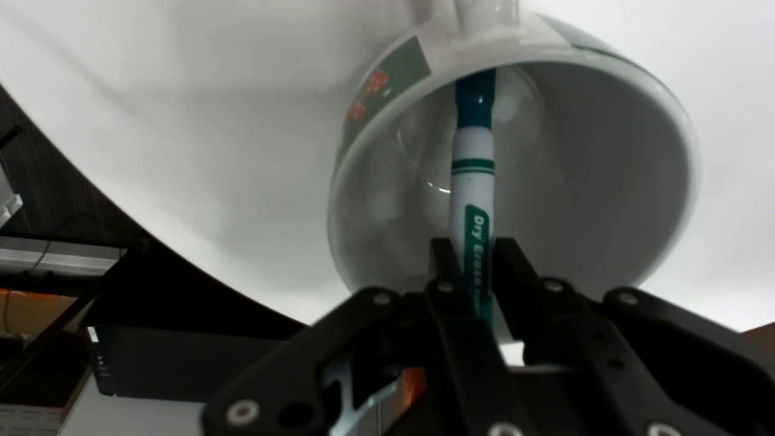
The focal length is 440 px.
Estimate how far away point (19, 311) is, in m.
1.155
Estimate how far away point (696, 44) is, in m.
0.207
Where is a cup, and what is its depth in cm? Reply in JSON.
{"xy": [612, 163], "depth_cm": 17.3}
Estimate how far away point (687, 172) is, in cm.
13.5
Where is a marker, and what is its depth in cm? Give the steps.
Position in the image: (471, 146)
Edge pixels: (450, 200), (493, 201)
Apparent span = √((493 - 450)² + (201 - 200)²) = 43 px
Physical span ≈ 1.7 cm
Depth = focal length × physical span / apparent span = 440 × 1.7 / 43 = 17.4 cm
